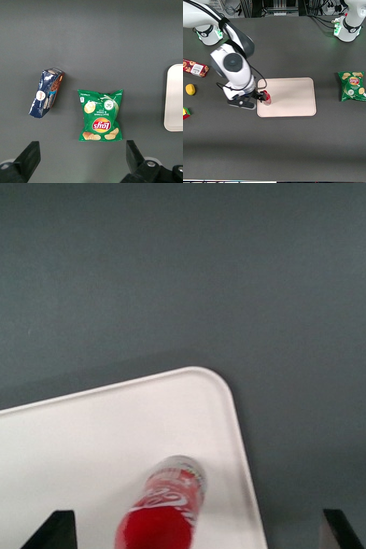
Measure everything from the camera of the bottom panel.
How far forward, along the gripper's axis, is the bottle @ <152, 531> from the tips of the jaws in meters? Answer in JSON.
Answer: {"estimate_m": 0.074}
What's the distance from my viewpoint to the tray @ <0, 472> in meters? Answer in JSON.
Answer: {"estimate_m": 0.386}
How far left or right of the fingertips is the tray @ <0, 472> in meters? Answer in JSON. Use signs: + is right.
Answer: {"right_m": -0.198}
